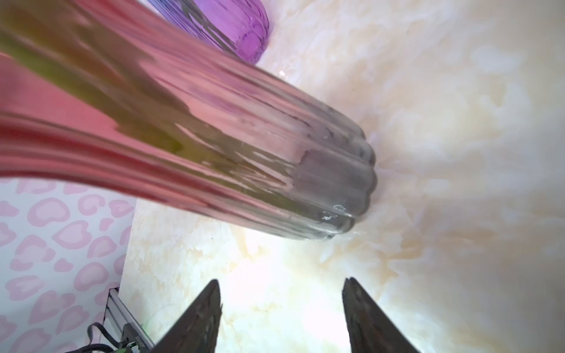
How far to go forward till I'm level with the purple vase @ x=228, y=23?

About 9.7 inches.

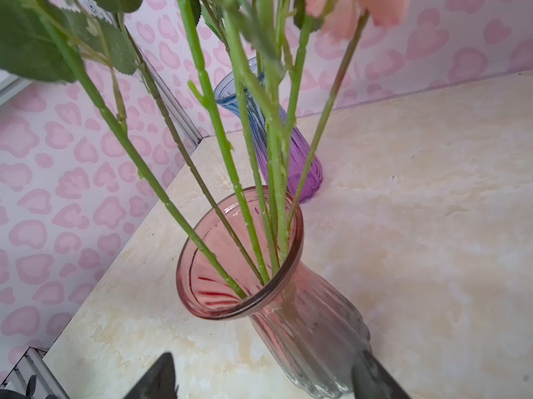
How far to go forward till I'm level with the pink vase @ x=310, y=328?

About 3.8 inches.

